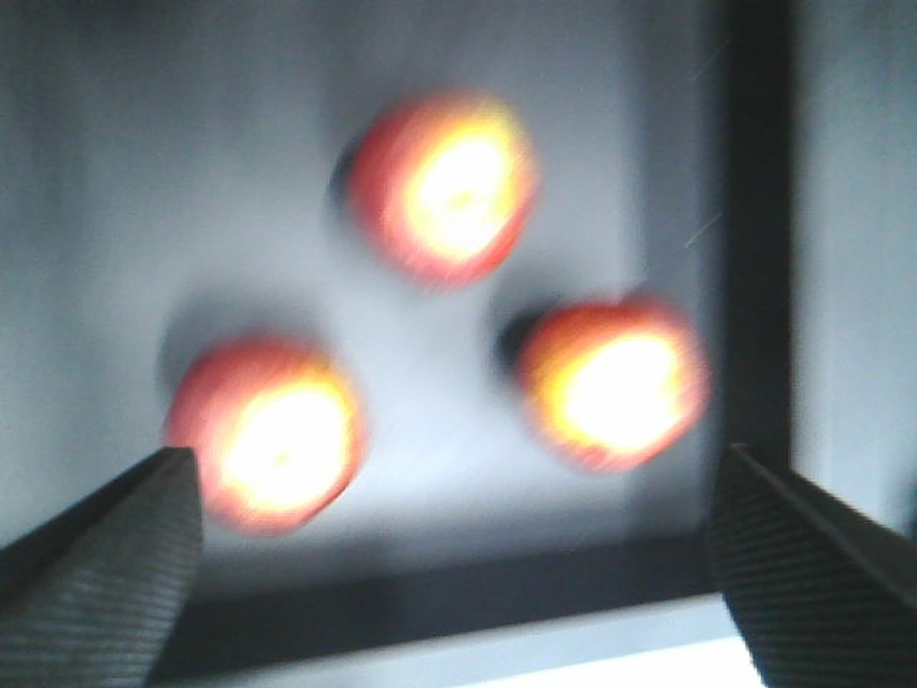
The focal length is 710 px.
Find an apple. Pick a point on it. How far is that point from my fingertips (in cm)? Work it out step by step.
Where the fingertips would meet: pixel (456, 497), depth ≈ 12.0 cm
Apple: pixel (265, 412), depth ≈ 24.2 cm
Forward = object depth − fingertip depth = 24.2 − 12.0 = 12.2 cm
Right of the fingertips ≈ -6.5 cm
Down from the fingertips ≈ 0.1 cm
Straight-line distance = √(forward² + right² + down²) = √(12.2² + (-6.5)² + 0.1²) = 13.8 cm
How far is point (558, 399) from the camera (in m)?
0.275
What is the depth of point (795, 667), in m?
0.096
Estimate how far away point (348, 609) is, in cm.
31.3
